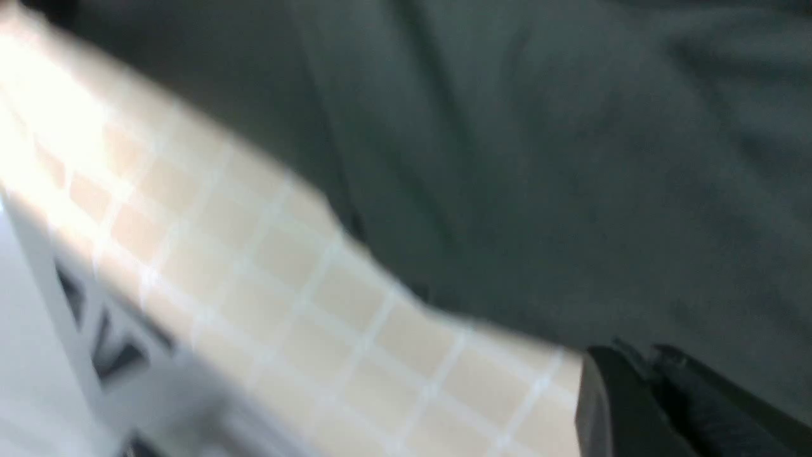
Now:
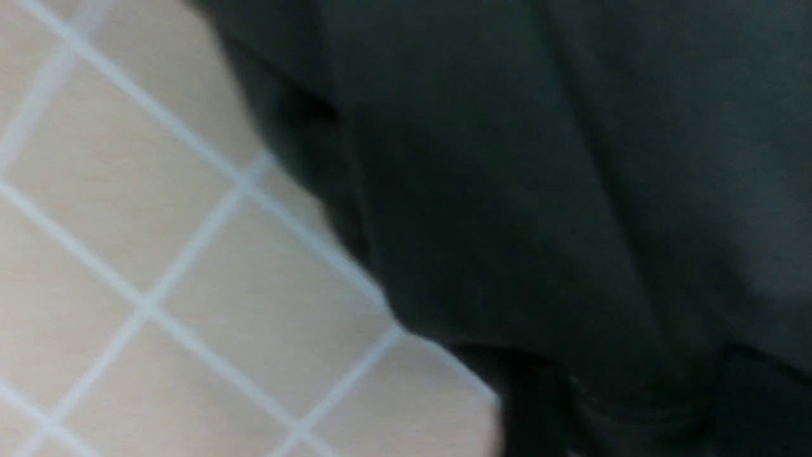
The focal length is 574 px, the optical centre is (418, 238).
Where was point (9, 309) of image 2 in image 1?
[225, 321]
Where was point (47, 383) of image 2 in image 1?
[240, 350]
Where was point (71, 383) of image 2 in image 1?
[249, 347]
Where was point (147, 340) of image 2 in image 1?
[278, 321]
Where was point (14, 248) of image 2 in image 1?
[228, 295]
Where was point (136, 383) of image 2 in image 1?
[274, 341]
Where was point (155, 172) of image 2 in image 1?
[278, 254]
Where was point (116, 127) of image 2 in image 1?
[264, 241]
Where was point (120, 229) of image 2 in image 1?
[267, 278]
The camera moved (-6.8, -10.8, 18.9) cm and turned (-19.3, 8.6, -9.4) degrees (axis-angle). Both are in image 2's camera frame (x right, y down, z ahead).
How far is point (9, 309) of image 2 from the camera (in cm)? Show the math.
Same point in image 1: (225, 321)
Lens distortion: small
Corrected for the turn = (225, 321) rotated by (19.3, -8.6, 9.4) degrees = (123, 82)
Shift in y = 82 - 309 = -227 px
Pixels from centre = 82 - 238 = -156 px
Depth = (focal length × move down - pixels from centre × move ahead) / shift = (574 × (-10.8) - (-156) × 18.9) / (-227) = (-6199.2 - (-2948.4)) / (-227) = -3250.8 / (-227) = 14.3 cm
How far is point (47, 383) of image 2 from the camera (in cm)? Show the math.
Same point in image 1: (240, 350)
Lens distortion: small
Corrected for the turn = (240, 350) rotated by (19.3, -8.6, 9.4) degrees = (139, 116)
Shift in y = 116 - 383 = -267 px
Pixels from centre = 116 - 238 = -122 px
Depth = (focal length × move down - pixels from centre × move ahead) / shift = (574 × (-10.8) - (-122) × 18.9) / (-267) = (-6199.2 - (-2305.8)) / (-267) = -3893.4 / (-267) = 14.6 cm
